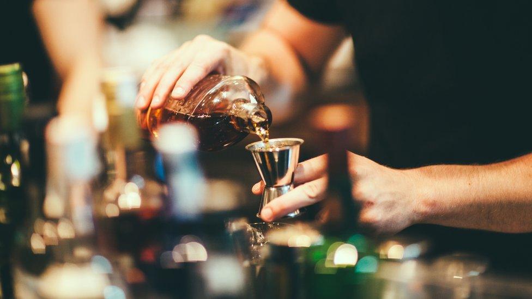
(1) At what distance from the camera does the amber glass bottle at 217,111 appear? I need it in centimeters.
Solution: 95.8
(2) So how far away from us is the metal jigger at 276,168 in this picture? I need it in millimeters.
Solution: 822
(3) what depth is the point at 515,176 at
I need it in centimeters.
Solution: 102.4
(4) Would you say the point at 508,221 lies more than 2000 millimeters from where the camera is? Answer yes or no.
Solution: No.
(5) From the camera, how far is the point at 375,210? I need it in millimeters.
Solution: 942
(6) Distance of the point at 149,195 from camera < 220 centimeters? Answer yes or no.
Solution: Yes.
